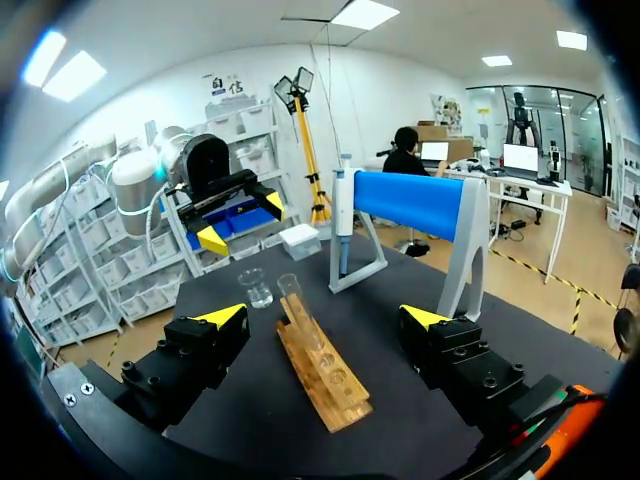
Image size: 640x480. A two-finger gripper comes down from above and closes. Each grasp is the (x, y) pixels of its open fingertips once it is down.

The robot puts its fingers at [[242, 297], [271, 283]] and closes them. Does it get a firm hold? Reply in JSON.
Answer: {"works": true}

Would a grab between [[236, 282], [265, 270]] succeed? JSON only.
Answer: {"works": false, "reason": "misses"}

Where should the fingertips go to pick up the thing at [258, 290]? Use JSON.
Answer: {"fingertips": [[240, 292], [270, 278]]}

